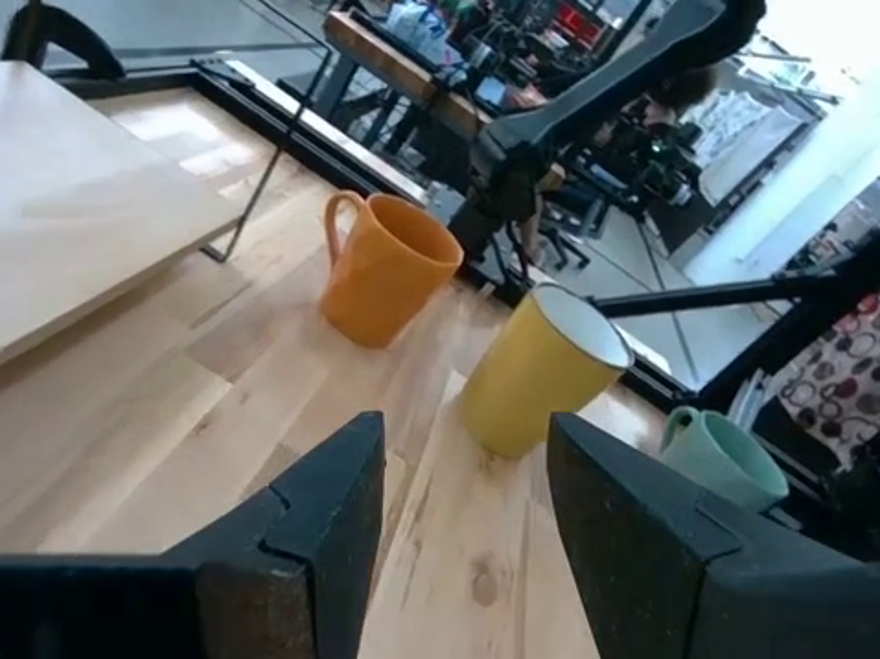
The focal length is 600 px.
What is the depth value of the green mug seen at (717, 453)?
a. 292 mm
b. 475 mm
b. 475 mm
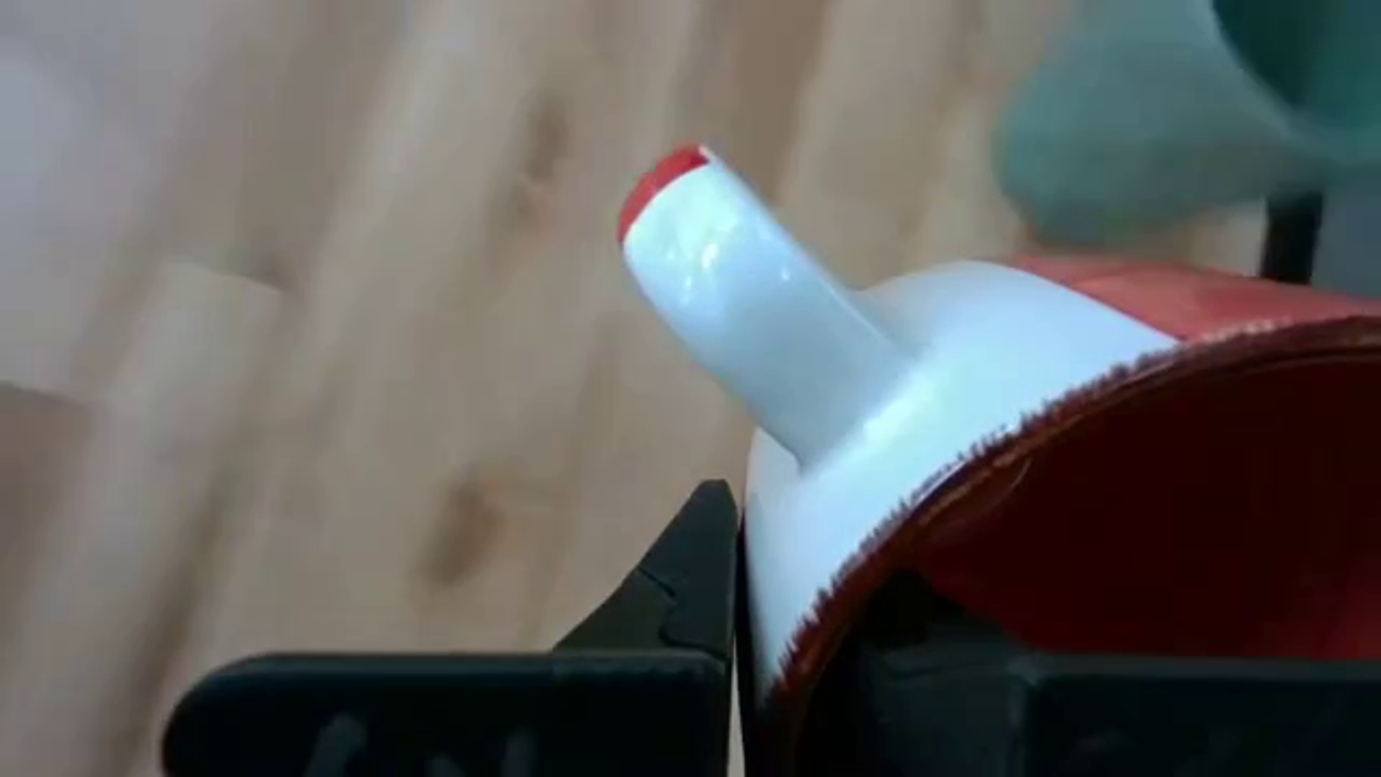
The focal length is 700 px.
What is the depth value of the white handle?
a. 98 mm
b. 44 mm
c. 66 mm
c. 66 mm
